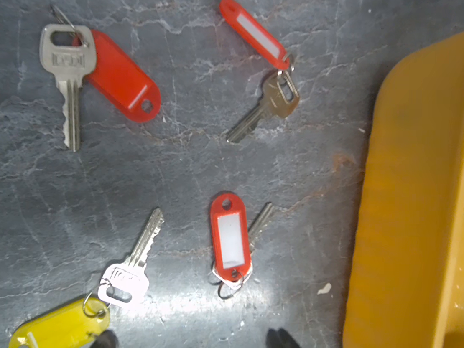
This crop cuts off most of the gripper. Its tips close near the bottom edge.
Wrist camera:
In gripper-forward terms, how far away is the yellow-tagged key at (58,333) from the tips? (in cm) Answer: 3.2
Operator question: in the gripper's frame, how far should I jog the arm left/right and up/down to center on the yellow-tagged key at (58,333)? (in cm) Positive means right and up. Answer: (-6.8, -4.0)
